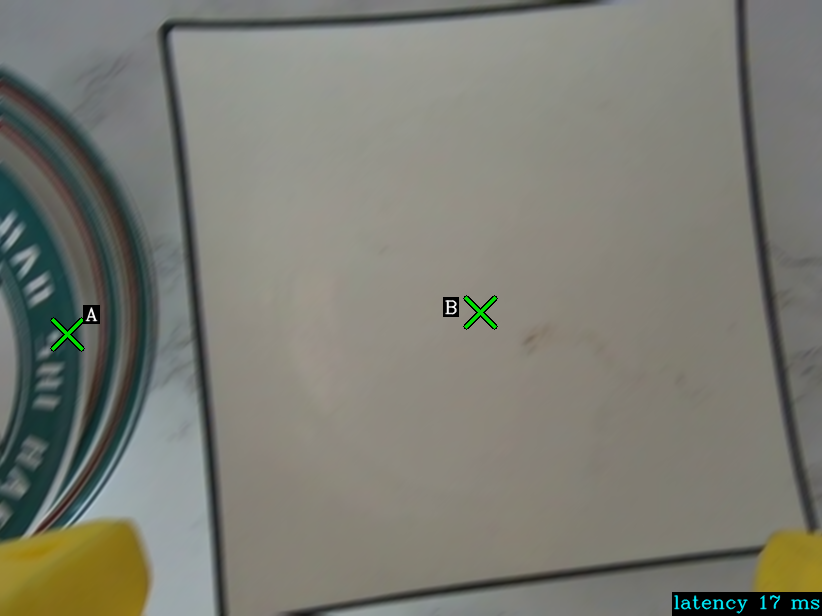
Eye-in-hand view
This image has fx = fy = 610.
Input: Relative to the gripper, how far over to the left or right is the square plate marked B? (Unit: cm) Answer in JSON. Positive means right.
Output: {"right_cm": 1.0}
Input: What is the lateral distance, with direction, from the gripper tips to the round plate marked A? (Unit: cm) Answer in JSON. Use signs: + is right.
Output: {"right_cm": -12.3}
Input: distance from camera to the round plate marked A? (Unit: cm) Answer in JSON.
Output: {"result_cm": 19.0}
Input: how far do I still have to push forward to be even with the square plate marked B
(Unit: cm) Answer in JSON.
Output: {"result_cm": 15.2}
